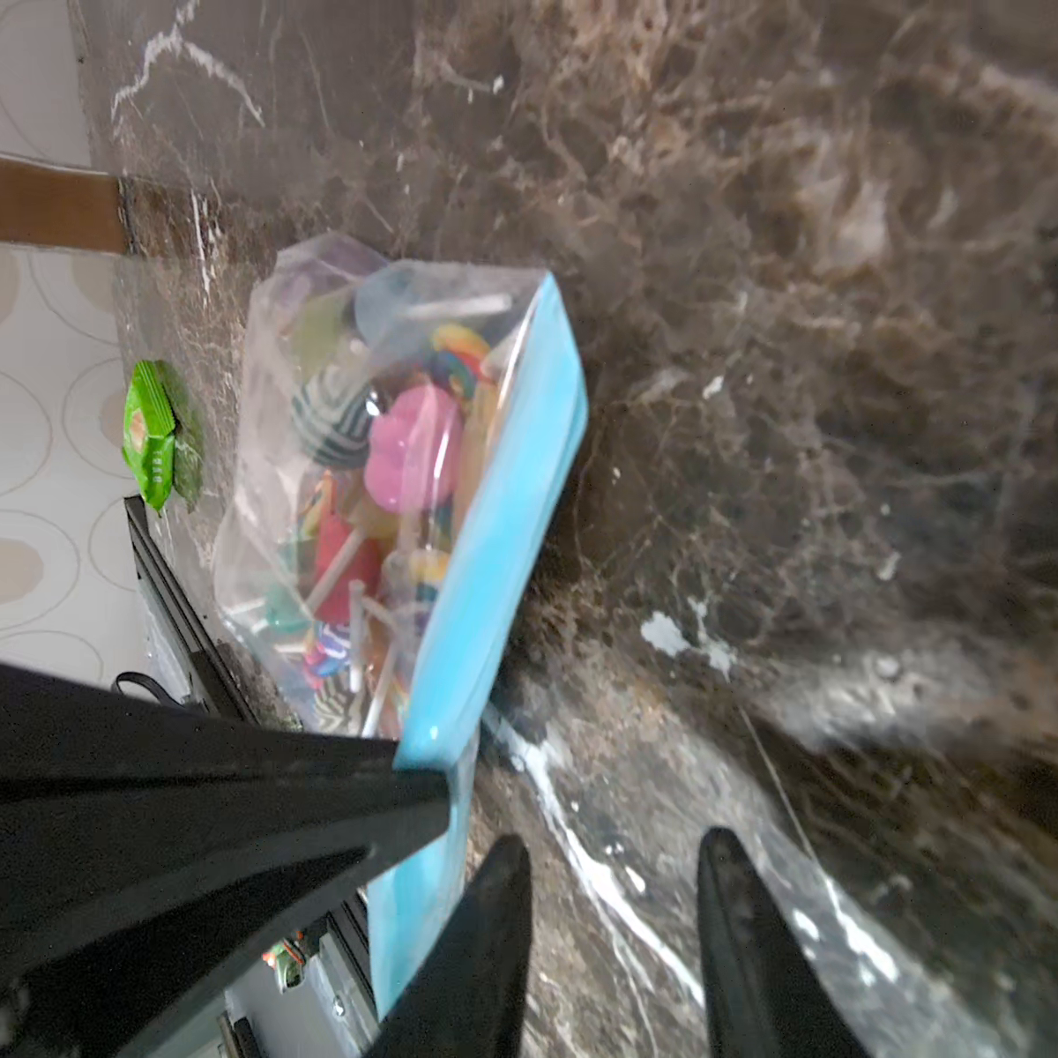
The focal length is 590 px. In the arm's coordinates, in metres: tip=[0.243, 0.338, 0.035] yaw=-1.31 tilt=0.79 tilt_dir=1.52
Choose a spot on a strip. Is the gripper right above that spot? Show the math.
Strip: pixel (502, 548)
Going straight down, the gripper lands at: (704, 788)
Gap right in the picture ≈ -0.022 m
Gap up in the picture ≈ 0.046 m
Picture right, in the arm's axes = (cos(yaw), sin(yaw)) = (cos(-1.31), sin(-1.31)) = (0.258, -0.966)
Picture up, in the arm's axes = (-sin(yaw), cos(yaw)) = (0.966, 0.258)
Move = gap right × picture right + gap up × picture up = -0.022 × (0.258, -0.966) + 0.046 × (0.966, 0.258) = (0.039, 0.033) m
Target = tip + move = (0.243, 0.338) + (0.039, 0.033) = (0.282, 0.371) m
Distance to move = √(0.039² + 0.033²) = 0.051 m
Lined up (within 0.02 m)? 0.051 ≥ 0.02, so no
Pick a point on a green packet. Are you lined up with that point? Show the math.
Green packet: pixel (159, 438)
Going straight down, the gripper lands at: (704, 788)
Gap right in the picture ≈ -0.378 m
Gap up in the picture ≈ 0.031 m
Picture right, in the arm's axes = (cos(yaw), sin(yaw)) = (cos(-1.31), sin(-1.31)) = (0.258, -0.966)
Picture up, in the arm's axes = (-sin(yaw), cos(yaw)) = (0.966, 0.258)
Move = gap right × picture right + gap up × picture up = -0.378 × (0.258, -0.966) + 0.031 × (0.966, 0.258) = (-0.068, 0.373) m
Target = tip + move = (0.243, 0.338) + (-0.068, 0.373) = (0.175, 0.711) m
Distance to move = √((-0.068)² + 0.373²) = 0.379 m
Lined up (within 0.02 m)? 0.379 ≥ 0.02, so no
